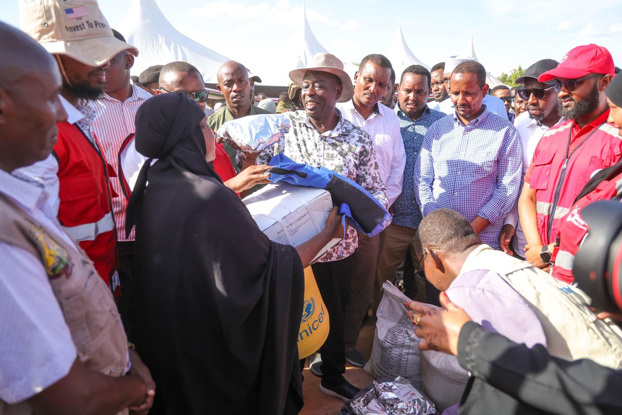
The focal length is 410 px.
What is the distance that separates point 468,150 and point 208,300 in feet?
8.57

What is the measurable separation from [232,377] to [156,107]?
1254mm

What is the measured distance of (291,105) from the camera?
821 cm

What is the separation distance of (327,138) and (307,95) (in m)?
0.35

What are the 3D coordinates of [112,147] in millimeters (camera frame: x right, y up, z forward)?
(-1257, 379, 2580)

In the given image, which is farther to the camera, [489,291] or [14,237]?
[489,291]

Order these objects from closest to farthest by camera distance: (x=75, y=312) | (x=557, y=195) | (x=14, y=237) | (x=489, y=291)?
(x=14, y=237) → (x=75, y=312) → (x=489, y=291) → (x=557, y=195)

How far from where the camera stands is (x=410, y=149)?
13.2 feet

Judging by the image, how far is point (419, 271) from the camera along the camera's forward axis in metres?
3.49

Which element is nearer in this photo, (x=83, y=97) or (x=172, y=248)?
(x=172, y=248)

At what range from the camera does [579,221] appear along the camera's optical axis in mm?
2229

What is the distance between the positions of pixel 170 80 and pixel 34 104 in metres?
2.99

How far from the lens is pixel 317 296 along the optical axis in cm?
259

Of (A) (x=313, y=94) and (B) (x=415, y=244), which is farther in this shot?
(A) (x=313, y=94)

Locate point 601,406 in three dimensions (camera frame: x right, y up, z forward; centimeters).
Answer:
(88, -60, 124)

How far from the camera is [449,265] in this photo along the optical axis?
2008mm

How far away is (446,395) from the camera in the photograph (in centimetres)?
272

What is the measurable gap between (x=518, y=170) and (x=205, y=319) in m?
2.80

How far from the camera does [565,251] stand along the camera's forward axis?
238cm

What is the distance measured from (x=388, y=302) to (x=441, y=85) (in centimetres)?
407

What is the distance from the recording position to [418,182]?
3.69m

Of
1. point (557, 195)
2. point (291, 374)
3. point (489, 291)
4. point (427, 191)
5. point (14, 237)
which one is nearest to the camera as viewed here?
point (14, 237)

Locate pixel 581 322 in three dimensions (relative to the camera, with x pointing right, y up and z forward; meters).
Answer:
(0.99, -0.42, 1.49)
